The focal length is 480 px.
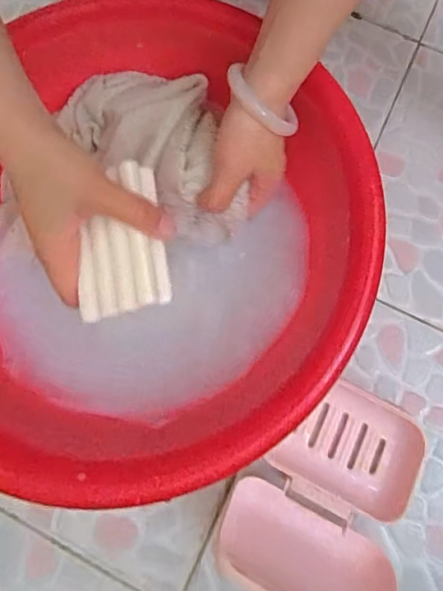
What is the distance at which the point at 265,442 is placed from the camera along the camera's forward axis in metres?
0.33

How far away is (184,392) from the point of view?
435 millimetres

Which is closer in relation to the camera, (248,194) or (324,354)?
(324,354)

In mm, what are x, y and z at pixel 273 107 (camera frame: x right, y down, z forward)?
(39, -139, 330)

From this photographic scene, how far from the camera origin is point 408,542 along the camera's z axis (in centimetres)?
45.8

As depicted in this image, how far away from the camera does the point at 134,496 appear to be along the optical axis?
0.34m

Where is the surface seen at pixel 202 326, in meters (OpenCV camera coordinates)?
(-0.014, 0.020, 0.446)

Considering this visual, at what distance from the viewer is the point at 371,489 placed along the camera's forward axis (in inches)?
17.70

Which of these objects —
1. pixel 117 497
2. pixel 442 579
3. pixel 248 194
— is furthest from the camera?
pixel 442 579

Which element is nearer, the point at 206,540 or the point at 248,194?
the point at 248,194

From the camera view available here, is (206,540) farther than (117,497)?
Yes

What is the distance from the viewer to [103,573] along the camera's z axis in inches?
18.38

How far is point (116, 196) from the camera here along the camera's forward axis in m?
0.32

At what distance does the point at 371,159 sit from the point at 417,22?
286mm

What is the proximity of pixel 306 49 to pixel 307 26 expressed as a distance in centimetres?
1.6

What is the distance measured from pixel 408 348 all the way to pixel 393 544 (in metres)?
0.15

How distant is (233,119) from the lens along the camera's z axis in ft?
1.13

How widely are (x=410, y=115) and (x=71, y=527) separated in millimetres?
496

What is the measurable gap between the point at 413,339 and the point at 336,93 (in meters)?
0.24

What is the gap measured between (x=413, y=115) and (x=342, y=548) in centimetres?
39.8

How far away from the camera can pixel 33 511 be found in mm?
473

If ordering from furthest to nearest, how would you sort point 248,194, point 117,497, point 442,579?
1. point 442,579
2. point 248,194
3. point 117,497

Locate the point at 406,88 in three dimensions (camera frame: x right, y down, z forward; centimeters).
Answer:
(20.8, -23.1, 48.4)
